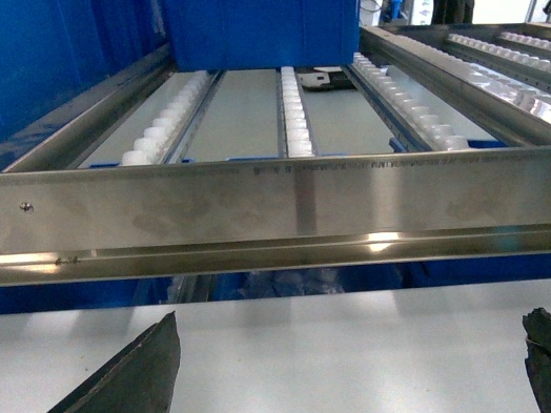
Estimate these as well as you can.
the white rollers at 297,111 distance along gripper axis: 442 mm
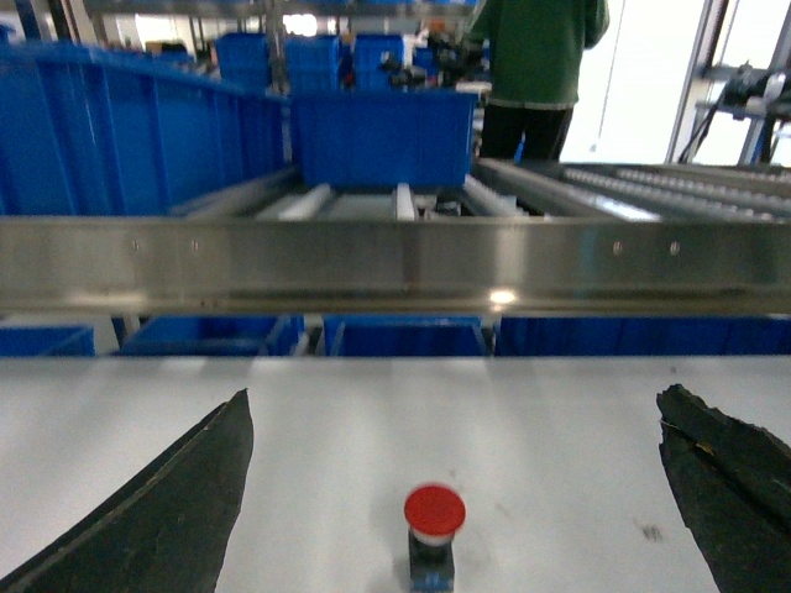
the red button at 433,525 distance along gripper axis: 113 mm
